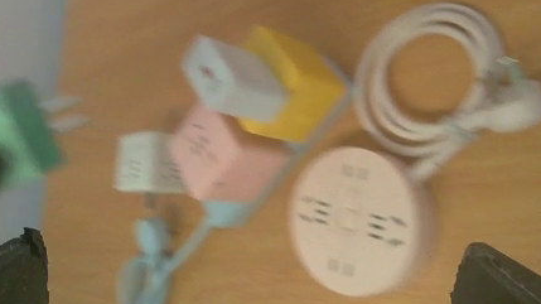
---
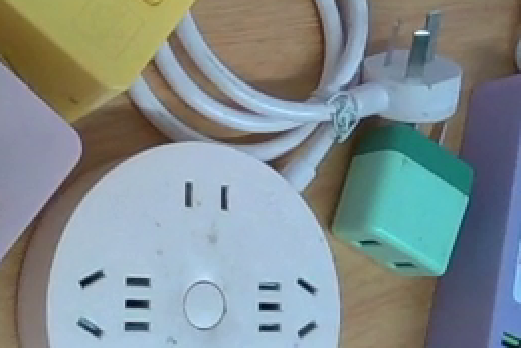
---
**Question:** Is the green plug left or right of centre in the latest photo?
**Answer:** right

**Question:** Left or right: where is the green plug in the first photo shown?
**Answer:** left

